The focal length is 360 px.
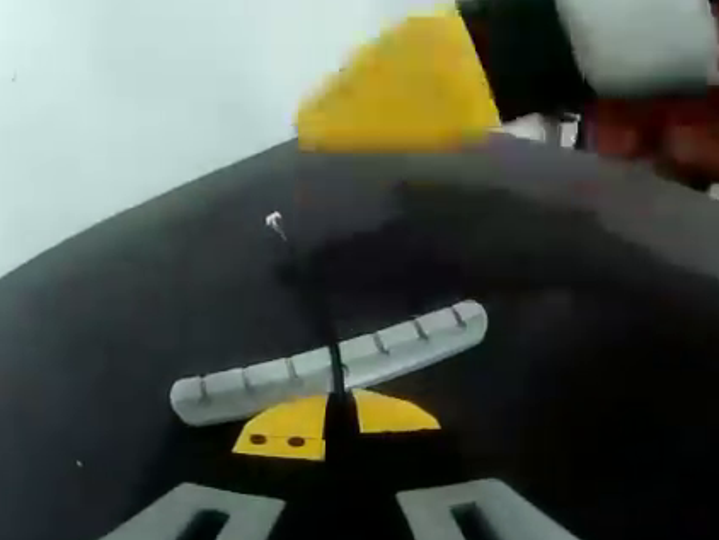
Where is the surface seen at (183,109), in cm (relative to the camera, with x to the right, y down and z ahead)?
(-16.5, -14.9, 28.6)

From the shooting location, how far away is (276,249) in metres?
0.210

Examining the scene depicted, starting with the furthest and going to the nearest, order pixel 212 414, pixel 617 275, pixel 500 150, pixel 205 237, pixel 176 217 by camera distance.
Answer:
pixel 500 150
pixel 176 217
pixel 205 237
pixel 617 275
pixel 212 414

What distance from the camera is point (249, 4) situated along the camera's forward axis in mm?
280

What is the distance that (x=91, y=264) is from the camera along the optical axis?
0.697 feet

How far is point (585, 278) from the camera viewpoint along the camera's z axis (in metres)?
0.163

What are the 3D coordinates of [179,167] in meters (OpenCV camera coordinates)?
(-0.174, -0.097, 0.309)

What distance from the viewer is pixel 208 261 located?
0.674ft

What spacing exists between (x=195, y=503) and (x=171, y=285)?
0.160m

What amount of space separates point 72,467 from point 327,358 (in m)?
0.117

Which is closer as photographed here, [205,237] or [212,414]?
[212,414]

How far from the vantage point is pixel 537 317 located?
14.7 cm

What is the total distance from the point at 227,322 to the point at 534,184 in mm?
238

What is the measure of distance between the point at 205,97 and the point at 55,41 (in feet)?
0.536

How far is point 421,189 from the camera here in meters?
0.260

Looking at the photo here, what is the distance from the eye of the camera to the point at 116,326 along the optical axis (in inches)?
6.33

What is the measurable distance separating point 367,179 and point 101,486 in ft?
0.874

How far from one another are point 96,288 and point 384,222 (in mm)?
194

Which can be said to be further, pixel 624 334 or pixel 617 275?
pixel 617 275

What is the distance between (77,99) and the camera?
0.209 m

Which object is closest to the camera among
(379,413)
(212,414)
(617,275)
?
(379,413)

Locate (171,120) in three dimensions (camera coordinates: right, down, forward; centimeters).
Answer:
(-17.5, -13.7, 28.2)
